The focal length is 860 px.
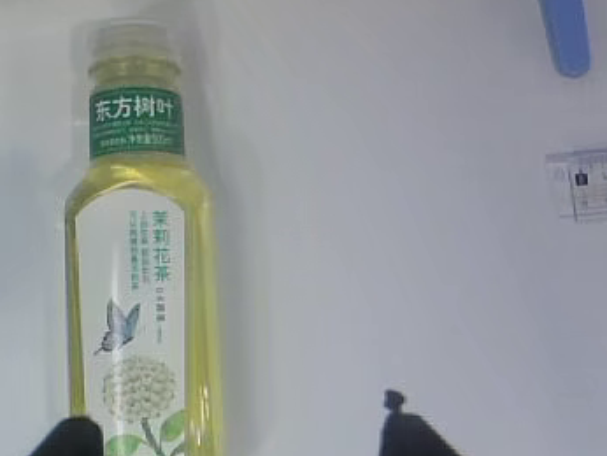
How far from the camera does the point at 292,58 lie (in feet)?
1.359

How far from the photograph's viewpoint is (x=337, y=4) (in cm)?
41.9

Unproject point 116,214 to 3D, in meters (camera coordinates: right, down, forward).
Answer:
(-0.074, -0.005, 0.339)

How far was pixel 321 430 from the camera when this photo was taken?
392 millimetres

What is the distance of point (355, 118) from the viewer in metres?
0.412

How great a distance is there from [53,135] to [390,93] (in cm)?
16.1

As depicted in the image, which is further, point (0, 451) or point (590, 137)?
point (590, 137)

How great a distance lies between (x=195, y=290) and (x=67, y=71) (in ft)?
0.453

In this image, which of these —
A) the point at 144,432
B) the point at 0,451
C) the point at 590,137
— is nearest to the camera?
the point at 144,432

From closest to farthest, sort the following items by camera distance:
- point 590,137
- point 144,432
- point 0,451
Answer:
point 144,432 → point 0,451 → point 590,137

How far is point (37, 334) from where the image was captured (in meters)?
0.391

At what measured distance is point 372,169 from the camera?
1.343 feet

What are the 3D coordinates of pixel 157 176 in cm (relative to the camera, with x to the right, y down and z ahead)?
(-6.0, -2.1, 34.8)

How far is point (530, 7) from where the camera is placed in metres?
0.424

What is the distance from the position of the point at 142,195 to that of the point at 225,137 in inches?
3.06

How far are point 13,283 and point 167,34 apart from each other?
13.5 centimetres

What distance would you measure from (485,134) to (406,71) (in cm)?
4.7

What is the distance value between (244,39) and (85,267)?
0.471ft

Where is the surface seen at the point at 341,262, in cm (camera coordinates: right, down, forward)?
(1.7, 1.6, 40.3)

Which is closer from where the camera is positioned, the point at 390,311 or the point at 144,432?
the point at 144,432

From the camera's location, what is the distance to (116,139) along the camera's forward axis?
0.354 meters

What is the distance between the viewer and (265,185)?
40.5cm
